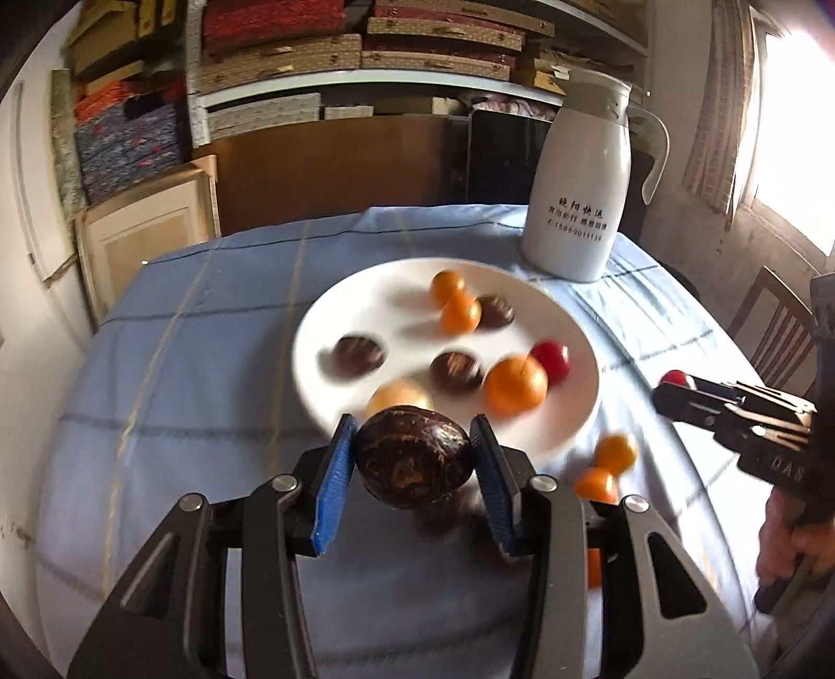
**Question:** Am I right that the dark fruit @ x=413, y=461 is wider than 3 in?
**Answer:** no

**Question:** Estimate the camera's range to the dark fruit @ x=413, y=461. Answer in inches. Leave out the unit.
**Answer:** 4.2

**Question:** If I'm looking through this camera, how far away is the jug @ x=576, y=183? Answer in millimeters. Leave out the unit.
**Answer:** 329

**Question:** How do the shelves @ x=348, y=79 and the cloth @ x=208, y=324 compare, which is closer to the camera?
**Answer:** cloth

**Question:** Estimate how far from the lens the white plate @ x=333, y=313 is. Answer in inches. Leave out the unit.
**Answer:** 11.4

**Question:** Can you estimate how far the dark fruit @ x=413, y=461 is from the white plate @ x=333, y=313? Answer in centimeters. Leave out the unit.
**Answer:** 20.9

